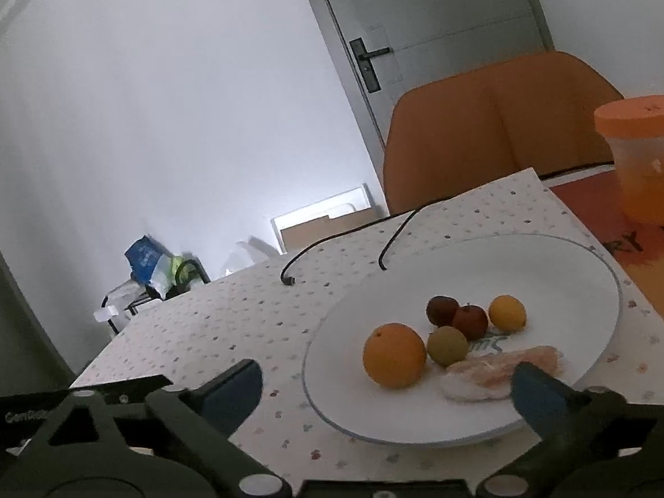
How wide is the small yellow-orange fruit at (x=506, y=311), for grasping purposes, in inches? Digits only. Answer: 1
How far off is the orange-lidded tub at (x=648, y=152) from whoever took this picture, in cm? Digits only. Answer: 29
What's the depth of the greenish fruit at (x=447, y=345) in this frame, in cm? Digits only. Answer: 25
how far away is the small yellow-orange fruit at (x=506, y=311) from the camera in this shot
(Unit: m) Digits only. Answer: 0.27
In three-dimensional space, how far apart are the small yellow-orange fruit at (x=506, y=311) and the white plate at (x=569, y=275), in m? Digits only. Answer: 0.05
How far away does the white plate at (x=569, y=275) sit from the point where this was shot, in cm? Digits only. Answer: 26
